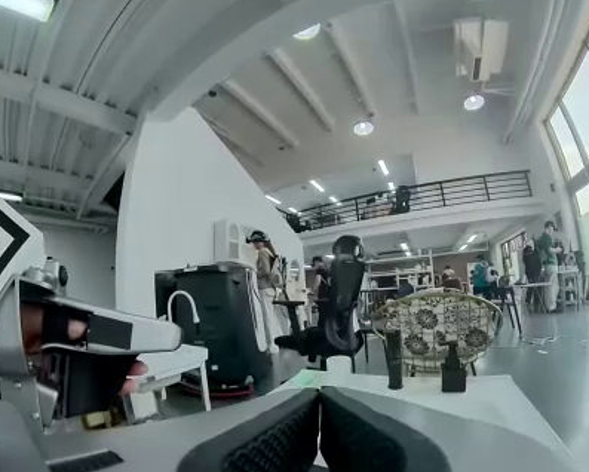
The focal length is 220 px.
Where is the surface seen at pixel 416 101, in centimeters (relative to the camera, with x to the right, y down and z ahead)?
(298.4, -358.6, 500.8)

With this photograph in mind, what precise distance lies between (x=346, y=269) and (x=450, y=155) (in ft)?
18.843

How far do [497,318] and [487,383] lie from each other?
262mm

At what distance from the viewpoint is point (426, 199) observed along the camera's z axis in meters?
5.298

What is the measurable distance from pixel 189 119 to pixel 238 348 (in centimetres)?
323.5

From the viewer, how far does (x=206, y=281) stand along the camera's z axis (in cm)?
166.2

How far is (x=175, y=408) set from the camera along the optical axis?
1.203 metres

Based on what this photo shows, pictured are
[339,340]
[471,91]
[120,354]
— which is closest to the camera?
[120,354]

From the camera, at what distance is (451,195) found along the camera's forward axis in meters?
4.980

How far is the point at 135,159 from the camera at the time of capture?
160.9 cm

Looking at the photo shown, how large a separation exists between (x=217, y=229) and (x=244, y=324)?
190.4cm

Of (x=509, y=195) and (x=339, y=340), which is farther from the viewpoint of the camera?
(x=509, y=195)

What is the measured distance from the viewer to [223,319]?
1.573 metres

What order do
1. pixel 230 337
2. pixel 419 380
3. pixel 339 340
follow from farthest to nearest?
pixel 230 337 > pixel 339 340 > pixel 419 380

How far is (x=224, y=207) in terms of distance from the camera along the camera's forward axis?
3.541m

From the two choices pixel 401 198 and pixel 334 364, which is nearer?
pixel 334 364

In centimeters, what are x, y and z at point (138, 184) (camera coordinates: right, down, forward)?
(-121.0, -42.8, 161.6)

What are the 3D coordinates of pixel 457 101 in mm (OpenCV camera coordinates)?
(3970, -3620, 4569)

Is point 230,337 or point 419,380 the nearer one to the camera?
point 419,380

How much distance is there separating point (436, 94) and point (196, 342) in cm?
679.7

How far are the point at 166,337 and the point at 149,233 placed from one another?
1812mm

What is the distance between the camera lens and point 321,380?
24.53 inches

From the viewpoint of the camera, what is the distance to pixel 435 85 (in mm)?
4402
